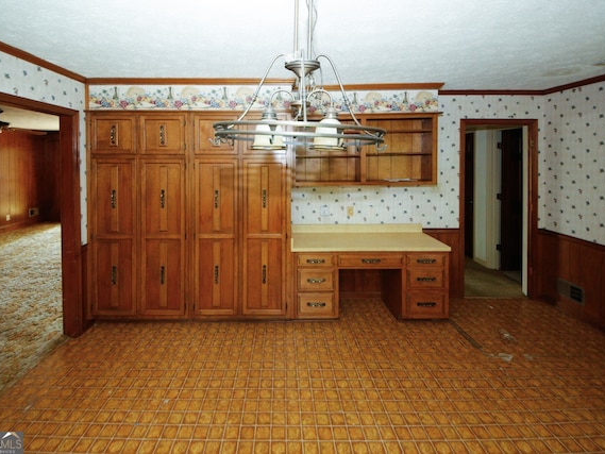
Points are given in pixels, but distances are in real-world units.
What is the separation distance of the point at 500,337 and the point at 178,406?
275cm

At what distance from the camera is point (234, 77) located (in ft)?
12.1

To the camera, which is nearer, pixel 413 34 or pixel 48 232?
pixel 413 34

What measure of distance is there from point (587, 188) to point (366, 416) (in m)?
3.27

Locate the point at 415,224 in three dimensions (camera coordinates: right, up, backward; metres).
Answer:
(1.28, 0.02, -4.53)

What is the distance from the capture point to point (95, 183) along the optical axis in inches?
149

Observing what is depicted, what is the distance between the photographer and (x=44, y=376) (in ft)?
9.29

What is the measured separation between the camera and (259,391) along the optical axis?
105 inches

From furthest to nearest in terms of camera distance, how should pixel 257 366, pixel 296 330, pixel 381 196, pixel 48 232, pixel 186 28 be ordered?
pixel 48 232
pixel 381 196
pixel 296 330
pixel 257 366
pixel 186 28

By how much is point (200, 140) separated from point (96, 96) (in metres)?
1.08

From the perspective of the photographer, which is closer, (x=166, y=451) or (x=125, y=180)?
(x=166, y=451)

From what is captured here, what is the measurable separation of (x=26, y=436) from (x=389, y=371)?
2311 mm

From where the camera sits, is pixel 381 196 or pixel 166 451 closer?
pixel 166 451

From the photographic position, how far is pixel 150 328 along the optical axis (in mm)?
3766

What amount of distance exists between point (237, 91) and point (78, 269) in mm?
2243

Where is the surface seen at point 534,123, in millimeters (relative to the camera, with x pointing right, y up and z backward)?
(2622, 1168, -4547)

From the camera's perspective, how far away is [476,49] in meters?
2.95

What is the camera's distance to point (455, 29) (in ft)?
8.32

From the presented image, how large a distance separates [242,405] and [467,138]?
5.93 meters

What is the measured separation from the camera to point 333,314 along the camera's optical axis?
3.92m

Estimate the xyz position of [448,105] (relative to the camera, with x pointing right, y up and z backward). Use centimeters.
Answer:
(163, 136, -449)

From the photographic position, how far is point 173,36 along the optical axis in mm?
2632

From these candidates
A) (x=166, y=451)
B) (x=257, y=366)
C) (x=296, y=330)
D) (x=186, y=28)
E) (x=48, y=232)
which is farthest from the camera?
(x=48, y=232)
